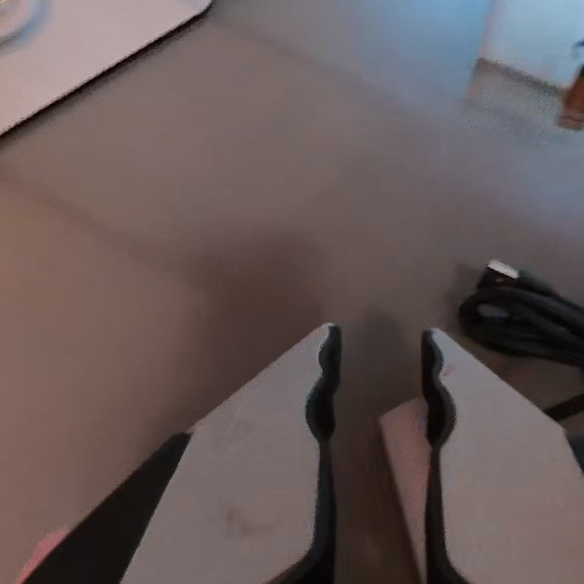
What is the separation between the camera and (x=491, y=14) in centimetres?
29.6

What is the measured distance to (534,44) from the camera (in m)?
0.293

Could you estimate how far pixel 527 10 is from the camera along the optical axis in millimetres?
283

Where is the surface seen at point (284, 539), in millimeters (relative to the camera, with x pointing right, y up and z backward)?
(-1, -36, -71)

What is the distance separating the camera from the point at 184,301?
223 millimetres

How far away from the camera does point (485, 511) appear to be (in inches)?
2.78

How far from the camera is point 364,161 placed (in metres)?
0.268

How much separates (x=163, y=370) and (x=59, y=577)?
13.5cm

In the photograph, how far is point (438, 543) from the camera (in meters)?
0.067

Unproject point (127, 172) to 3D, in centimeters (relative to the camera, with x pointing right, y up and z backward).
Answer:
(-6.9, 4.8, -26.3)

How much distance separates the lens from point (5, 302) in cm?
22.4

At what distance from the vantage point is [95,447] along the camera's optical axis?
18.9 centimetres

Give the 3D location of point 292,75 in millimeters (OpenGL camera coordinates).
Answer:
(5, 109, -305)
